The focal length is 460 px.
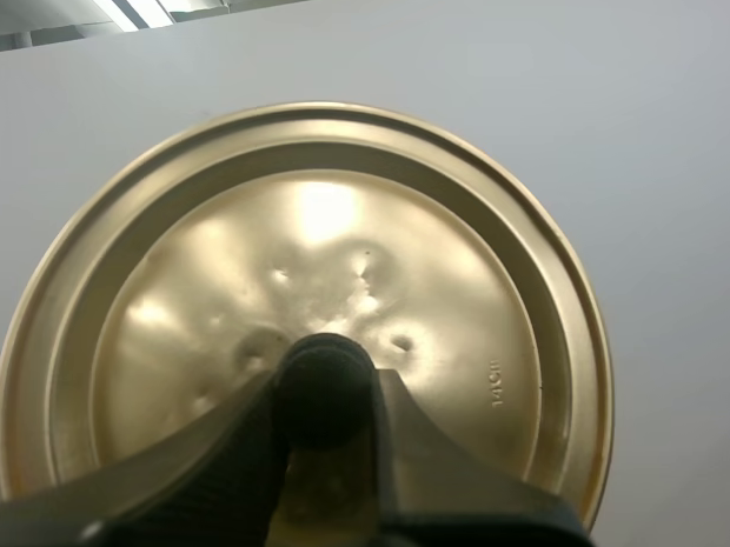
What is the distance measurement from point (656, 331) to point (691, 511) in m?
0.18

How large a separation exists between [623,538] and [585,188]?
0.33m

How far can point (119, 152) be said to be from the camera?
0.42m

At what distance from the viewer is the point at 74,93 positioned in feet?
1.41

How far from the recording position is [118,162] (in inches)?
16.57

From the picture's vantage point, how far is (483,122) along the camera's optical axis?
1.354 feet

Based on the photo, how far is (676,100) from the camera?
1.344ft

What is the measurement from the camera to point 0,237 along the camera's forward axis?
414 millimetres

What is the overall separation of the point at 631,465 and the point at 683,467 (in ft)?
0.17

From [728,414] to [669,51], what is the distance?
13.52 inches

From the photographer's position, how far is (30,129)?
425mm

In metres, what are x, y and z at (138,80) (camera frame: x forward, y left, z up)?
(0.429, 0.211, 0.180)

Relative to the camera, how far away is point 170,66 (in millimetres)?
430

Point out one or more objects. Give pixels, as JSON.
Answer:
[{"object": "gold lid", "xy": [346, 228]}]

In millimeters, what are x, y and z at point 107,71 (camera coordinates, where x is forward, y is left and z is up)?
(432, 240, 190)
